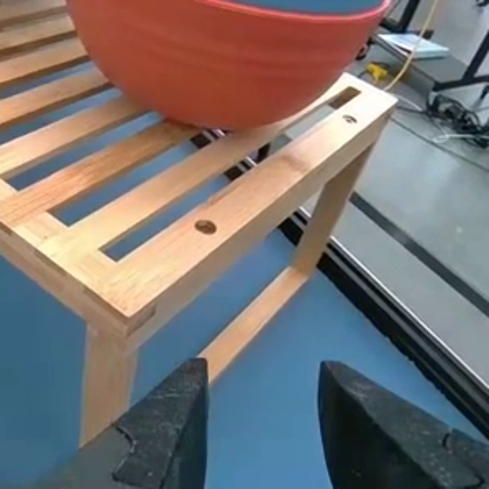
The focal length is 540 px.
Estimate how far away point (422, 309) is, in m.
1.84
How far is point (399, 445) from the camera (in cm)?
7.3
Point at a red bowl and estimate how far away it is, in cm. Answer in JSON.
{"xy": [220, 61], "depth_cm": 21.0}
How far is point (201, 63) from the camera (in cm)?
21.2
